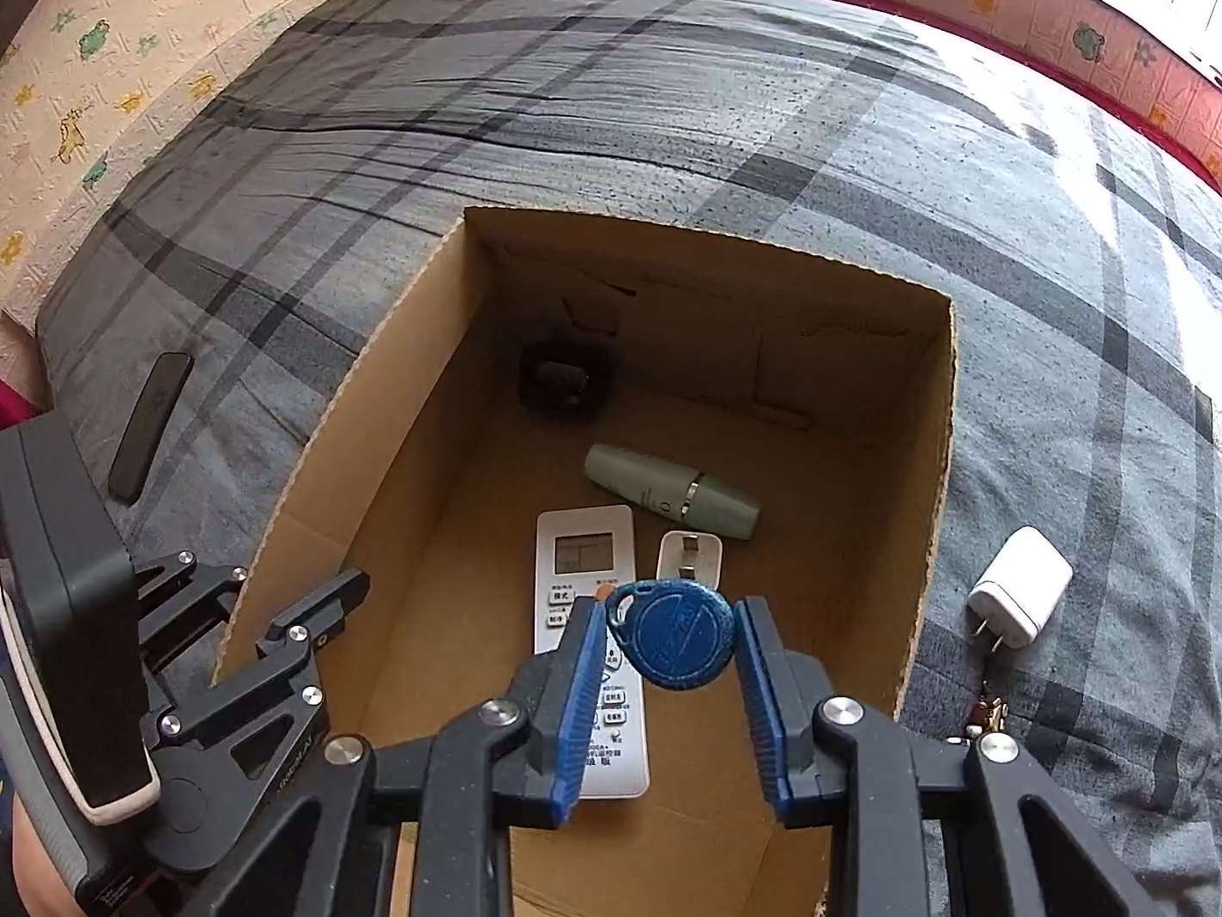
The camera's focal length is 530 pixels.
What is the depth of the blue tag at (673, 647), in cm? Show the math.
Physical span ≈ 2.7 cm
Endpoints: (667, 580), (677, 691)
Apparent span = sqrt((677 - 667)^2 + (691 - 580)^2) = 111 px
Distance from the camera = focal length * physical span / apparent span = 530 * 2.7 / 111 = 12.9 cm
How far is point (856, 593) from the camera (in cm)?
22.3
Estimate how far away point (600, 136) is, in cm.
40.9
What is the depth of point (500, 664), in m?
0.23
